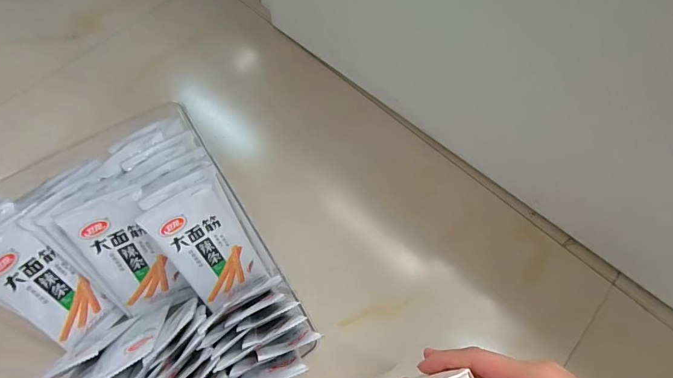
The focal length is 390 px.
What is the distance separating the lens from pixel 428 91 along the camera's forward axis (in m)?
0.560

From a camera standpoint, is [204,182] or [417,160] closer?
[204,182]

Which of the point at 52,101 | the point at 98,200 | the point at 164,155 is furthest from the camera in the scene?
the point at 52,101

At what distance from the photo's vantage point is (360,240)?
1.771ft

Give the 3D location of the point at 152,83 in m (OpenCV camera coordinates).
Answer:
(-0.269, -0.154, 0.565)

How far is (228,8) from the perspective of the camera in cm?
65.0

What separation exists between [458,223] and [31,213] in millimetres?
486

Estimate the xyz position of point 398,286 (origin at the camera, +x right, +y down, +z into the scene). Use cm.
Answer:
(8.1, 12.8, 51.2)

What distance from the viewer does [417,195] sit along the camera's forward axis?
556 millimetres

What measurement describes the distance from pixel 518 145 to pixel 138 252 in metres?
0.484

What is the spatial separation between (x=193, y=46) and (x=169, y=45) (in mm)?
37

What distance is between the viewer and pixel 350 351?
470 millimetres

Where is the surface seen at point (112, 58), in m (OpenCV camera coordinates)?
(-0.334, -0.194, 0.574)

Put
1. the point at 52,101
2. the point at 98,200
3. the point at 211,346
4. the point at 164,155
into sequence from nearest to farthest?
the point at 211,346
the point at 98,200
the point at 164,155
the point at 52,101

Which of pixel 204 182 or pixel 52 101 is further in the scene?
pixel 52 101

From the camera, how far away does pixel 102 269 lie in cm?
40.1

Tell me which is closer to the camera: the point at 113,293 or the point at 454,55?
the point at 113,293

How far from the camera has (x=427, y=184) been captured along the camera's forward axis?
0.558m

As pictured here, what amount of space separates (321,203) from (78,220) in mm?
291

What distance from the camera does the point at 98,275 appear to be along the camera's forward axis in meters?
0.408

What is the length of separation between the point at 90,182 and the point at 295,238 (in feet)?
0.819

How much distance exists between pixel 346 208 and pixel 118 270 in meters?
0.291

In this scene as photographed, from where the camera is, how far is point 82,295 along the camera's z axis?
1.352ft
